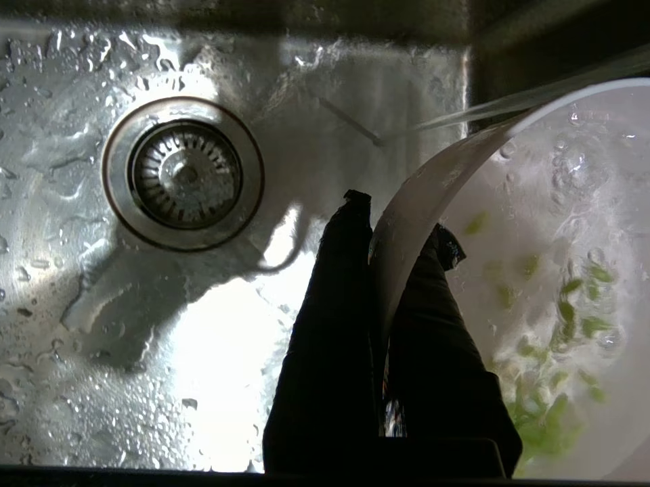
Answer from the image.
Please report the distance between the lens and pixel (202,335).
Its depth is about 347 mm.
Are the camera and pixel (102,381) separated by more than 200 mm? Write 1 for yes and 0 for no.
1
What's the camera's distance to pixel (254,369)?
Looks like 359 mm.
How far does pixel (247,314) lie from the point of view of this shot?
Its depth is about 351 mm.
